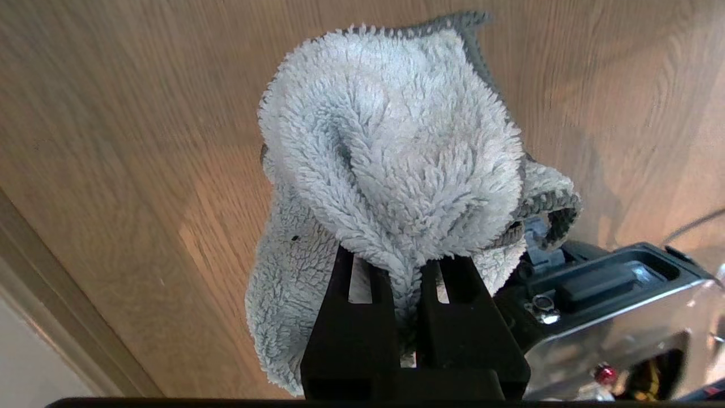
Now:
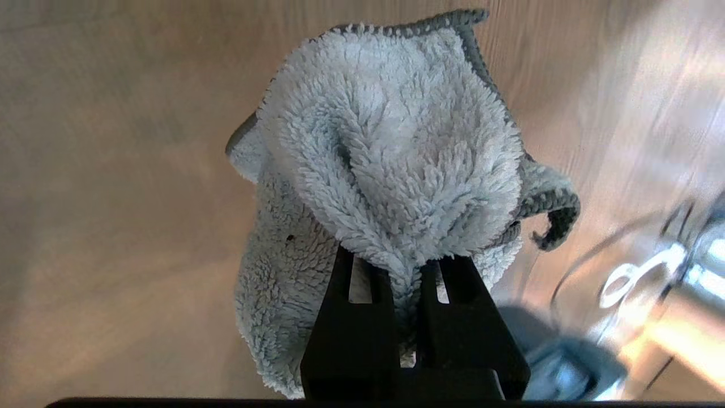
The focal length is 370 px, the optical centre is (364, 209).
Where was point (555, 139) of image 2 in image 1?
[655, 63]
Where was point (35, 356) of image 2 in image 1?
[225, 180]
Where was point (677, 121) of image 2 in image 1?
out of view
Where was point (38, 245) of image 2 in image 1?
[240, 91]
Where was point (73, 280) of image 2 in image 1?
[254, 124]
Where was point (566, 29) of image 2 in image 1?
out of view
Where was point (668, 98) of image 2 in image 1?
out of view
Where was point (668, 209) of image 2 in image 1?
out of view
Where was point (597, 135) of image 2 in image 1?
[708, 63]
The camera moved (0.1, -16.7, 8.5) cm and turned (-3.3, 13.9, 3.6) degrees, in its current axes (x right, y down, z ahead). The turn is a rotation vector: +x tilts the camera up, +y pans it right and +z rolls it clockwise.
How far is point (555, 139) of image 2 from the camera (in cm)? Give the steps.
Same point in image 1: (655, 63)
Lens distortion: small
Corrected for the turn = (655, 63) rotated by (3.3, -13.9, -3.6) degrees = (527, 46)
Shift in y = 46 - 139 = -93 px
Pixels from centre = 46 - 209 = -163 px
Depth = (focal length * move down - pixels from centre * move ahead) / shift = (370 * (-16.7) - (-163) * 8.5) / (-93) = (-6179 - (-1385.5)) / (-93) = -4793.5 / (-93) = 51.5 cm
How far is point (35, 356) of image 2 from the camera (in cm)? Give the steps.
Same point in image 1: (225, 180)
Lens distortion: small
Corrected for the turn = (225, 180) rotated by (3.3, -13.9, -3.6) degrees = (106, 166)
Shift in y = 166 - 356 = -190 px
Pixels from centre = 166 - 209 = -43 px
Depth = (focal length * move down - pixels from centre * move ahead) / shift = (370 * (-16.7) - (-43) * 8.5) / (-190) = (-6179 - (-365.5)) / (-190) = -5813.5 / (-190) = 30.6 cm
